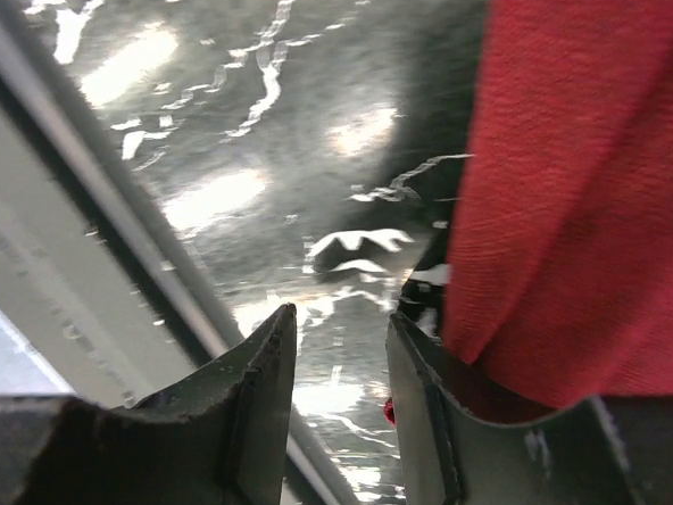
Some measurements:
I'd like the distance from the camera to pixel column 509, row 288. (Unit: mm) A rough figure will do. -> 123 millimetres
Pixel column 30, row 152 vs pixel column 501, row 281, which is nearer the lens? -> pixel column 501, row 281
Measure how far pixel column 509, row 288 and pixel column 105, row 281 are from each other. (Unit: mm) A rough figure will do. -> 172 millimetres
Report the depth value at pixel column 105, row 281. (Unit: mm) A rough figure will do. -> 202 millimetres
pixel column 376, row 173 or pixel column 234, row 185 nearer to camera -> pixel column 376, row 173
